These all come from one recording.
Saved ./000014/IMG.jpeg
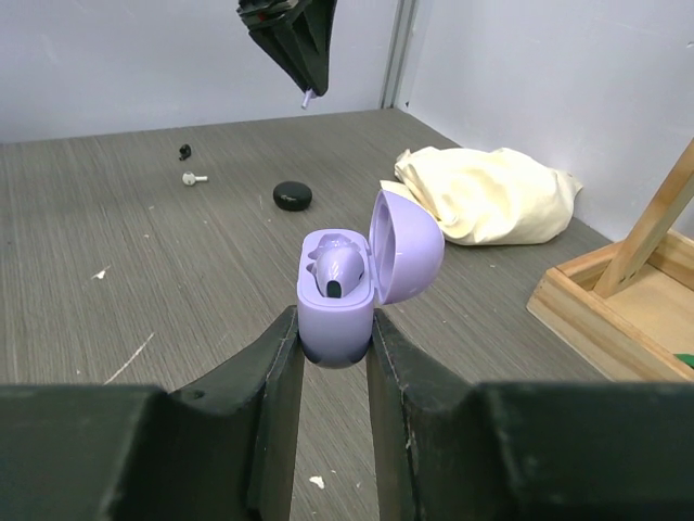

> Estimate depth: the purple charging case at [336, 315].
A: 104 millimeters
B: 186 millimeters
A
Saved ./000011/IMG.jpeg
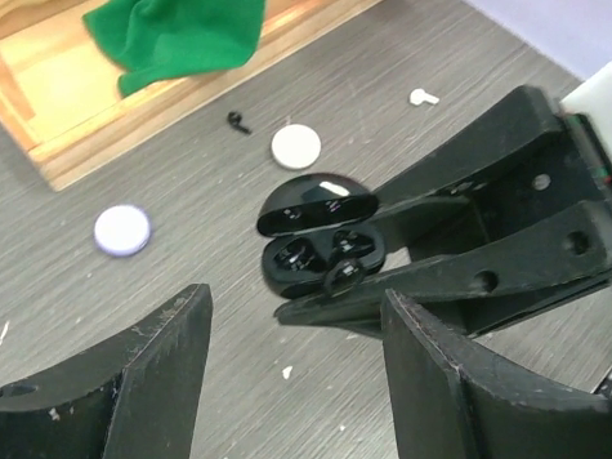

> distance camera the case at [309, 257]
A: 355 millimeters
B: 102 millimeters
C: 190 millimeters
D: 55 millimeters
C
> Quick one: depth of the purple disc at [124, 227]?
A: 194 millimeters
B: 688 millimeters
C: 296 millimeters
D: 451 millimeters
D
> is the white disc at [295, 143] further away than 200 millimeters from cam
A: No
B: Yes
B
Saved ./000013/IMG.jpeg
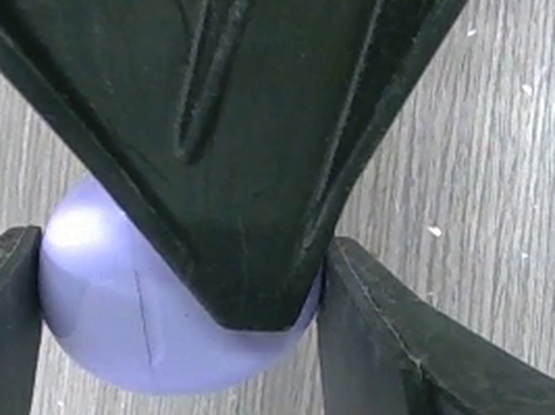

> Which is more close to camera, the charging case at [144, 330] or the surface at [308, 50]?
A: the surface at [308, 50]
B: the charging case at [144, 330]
A
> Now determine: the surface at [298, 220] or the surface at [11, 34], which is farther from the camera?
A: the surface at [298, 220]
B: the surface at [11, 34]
A
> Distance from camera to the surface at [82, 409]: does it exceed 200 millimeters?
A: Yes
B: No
A
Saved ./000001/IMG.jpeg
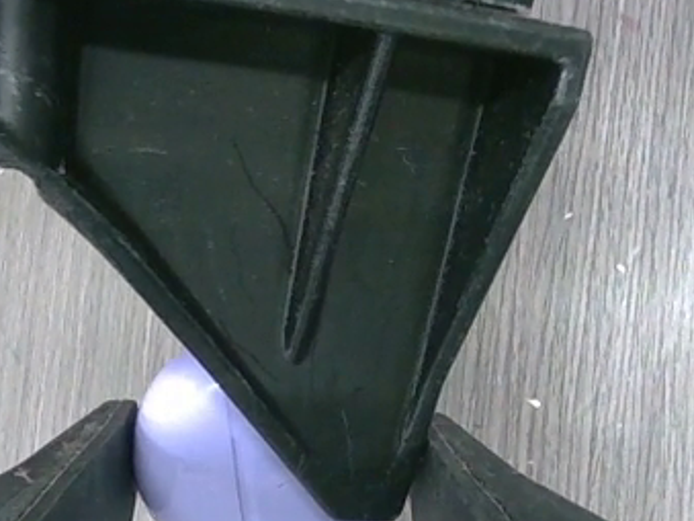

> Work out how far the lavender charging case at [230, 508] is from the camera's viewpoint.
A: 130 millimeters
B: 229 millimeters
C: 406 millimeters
A
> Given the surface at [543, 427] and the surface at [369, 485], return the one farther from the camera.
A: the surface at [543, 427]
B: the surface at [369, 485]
A
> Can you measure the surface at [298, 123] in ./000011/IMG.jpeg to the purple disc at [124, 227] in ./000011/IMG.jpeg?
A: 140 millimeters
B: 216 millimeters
B
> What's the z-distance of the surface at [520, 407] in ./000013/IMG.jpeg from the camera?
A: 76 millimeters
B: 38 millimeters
A
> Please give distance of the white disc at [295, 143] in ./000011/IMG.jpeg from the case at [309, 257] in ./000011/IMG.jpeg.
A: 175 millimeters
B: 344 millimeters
B
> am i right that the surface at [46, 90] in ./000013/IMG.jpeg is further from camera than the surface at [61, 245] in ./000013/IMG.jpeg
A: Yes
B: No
B
